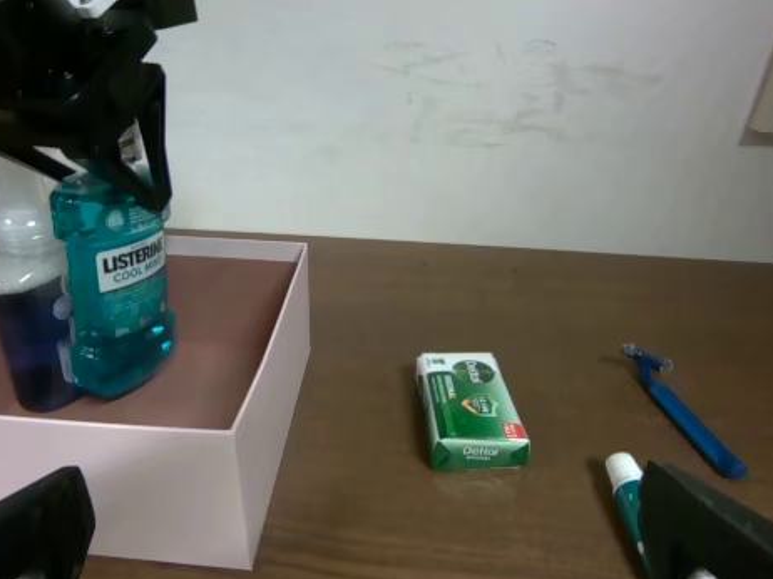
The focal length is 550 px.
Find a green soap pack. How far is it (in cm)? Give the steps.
Position in the image: (474, 419)
Edges: (425, 412), (514, 407)
Apparent span = sqrt((514 - 425)^2 + (412 - 407)^2) = 89 px
Physical span: about 5.5 cm
Distance from the camera = focal length * physical span / apparent span = 550 * 5.5 / 89 = 34.0 cm
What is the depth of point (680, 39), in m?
0.503
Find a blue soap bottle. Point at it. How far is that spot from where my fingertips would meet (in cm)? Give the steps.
Where the fingertips would meet: at (350, 497), depth: about 9.5 cm
Blue soap bottle: at (109, 231), depth: about 29.6 cm
Forward = object depth - fingertip depth = 29.6 - 9.5 = 20.1 cm
Right of the fingertips: about -13.2 cm
Down from the fingertips: about -7.1 cm
Straight-line distance = sqrt(forward^2 + right^2 + down^2) = sqrt(20.1^2 + (-13.2)^2 + (-7.1)^2) = 25.1 cm
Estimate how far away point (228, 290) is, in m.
0.403
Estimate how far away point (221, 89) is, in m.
0.567
